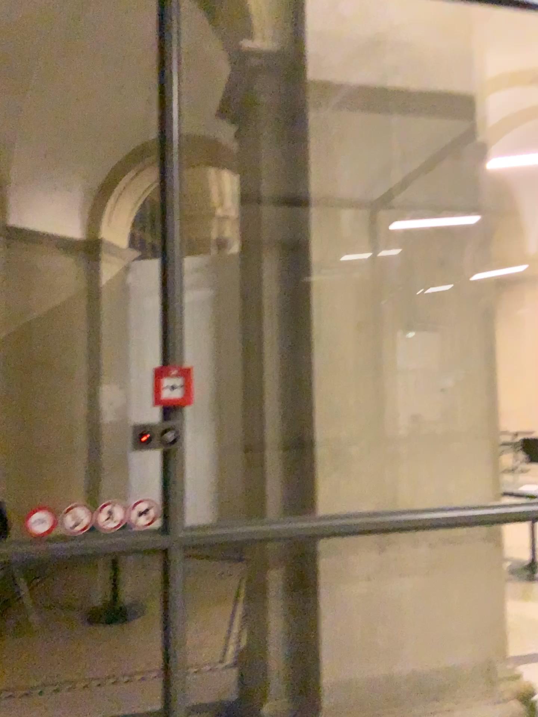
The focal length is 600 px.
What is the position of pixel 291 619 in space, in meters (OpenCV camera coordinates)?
(0.11, 1.21, 2.68)

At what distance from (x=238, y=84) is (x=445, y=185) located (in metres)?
1.16

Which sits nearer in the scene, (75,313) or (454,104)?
(75,313)

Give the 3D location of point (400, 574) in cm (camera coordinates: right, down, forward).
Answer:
(59, 99, 264)

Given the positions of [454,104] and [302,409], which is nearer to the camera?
[302,409]

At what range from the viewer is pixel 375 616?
8.56 feet

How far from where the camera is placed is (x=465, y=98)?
288cm

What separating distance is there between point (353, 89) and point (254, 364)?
1.34m

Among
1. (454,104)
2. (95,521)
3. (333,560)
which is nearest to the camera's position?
(95,521)

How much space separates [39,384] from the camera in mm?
1985

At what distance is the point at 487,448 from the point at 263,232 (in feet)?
4.85

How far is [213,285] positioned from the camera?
2.16m

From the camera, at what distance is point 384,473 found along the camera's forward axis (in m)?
2.66

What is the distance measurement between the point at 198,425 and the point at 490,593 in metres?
1.78

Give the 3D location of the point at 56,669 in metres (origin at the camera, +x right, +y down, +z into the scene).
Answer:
(-1.24, 1.87, 3.50)

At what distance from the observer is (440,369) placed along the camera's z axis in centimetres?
276

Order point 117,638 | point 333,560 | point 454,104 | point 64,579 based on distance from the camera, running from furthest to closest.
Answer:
point 64,579, point 117,638, point 454,104, point 333,560

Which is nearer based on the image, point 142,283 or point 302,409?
point 142,283

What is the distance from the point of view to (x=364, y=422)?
8.71 feet

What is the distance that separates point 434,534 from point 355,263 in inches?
50.2

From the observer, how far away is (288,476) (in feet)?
8.93

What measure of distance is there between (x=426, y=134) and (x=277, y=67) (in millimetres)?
763

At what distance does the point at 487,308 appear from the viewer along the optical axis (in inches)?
116
